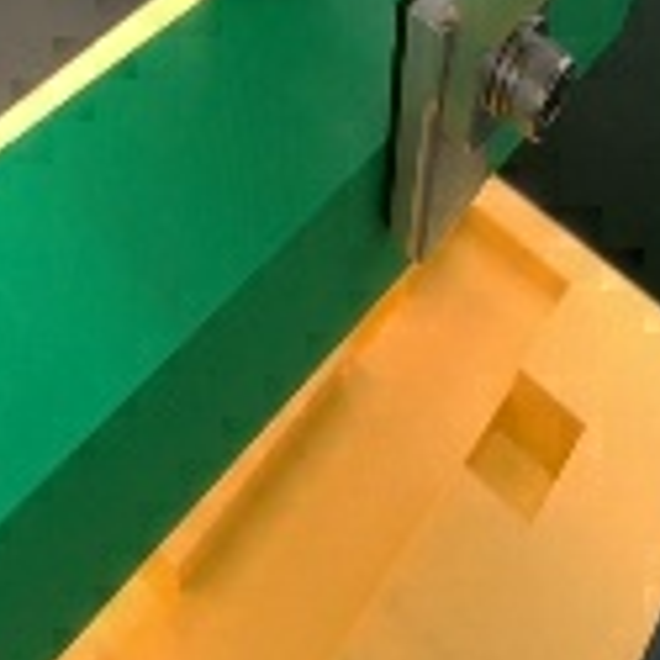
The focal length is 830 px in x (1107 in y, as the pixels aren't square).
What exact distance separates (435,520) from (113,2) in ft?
0.859

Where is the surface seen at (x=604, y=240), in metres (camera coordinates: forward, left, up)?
(0.344, -0.113, 0.028)

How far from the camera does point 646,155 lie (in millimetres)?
319

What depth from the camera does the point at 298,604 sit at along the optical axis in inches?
8.57

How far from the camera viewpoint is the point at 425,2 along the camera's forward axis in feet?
0.344

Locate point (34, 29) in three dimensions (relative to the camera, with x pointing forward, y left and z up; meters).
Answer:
(0.373, 0.138, 0.105)

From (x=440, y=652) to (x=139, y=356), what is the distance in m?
0.130

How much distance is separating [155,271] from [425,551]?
0.131 m

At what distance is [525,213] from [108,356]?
204mm

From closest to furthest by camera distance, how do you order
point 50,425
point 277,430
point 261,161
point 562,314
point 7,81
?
point 50,425 < point 261,161 < point 277,430 < point 562,314 < point 7,81

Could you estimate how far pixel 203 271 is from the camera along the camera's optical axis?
0.107 meters

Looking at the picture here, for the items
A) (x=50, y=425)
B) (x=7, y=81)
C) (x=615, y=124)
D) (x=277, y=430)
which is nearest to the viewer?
(x=50, y=425)

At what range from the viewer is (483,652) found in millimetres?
207

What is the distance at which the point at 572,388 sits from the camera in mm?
248

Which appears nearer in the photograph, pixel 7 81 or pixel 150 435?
pixel 150 435

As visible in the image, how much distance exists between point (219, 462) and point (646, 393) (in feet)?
0.547

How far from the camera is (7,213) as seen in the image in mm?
107

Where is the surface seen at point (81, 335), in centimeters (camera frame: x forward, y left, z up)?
(10.0, 3.1, 0.0)

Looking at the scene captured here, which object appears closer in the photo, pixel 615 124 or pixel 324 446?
pixel 324 446

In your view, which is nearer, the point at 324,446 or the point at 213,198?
the point at 213,198

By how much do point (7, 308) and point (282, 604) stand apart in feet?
0.434

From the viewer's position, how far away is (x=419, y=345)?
0.857ft

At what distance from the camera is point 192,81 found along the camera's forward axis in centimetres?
12.2
